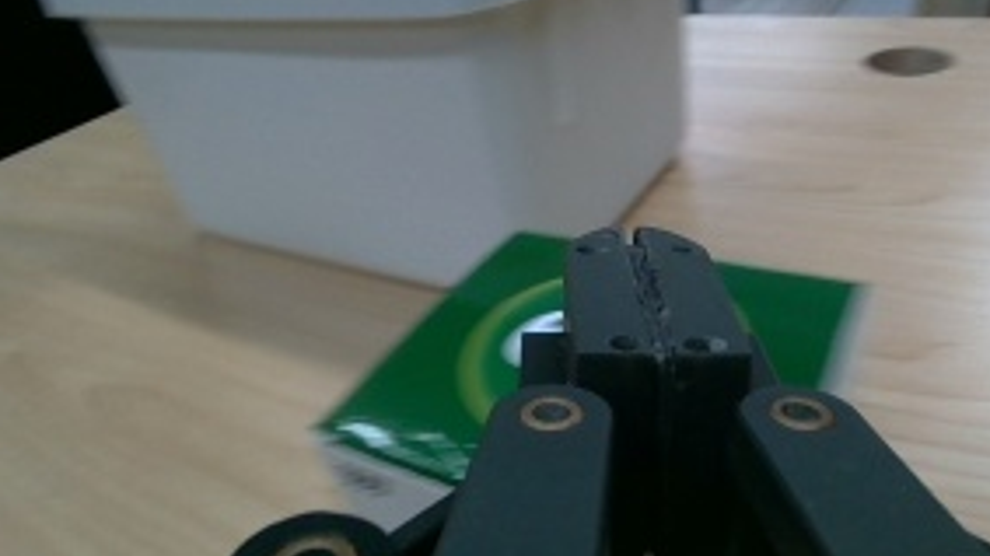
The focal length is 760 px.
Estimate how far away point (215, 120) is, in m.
0.31
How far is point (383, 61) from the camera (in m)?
0.24
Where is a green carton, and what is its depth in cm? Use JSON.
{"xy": [442, 372], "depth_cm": 15.2}
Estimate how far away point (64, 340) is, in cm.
32.0
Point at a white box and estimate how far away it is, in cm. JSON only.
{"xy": [390, 61], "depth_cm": 24.1}
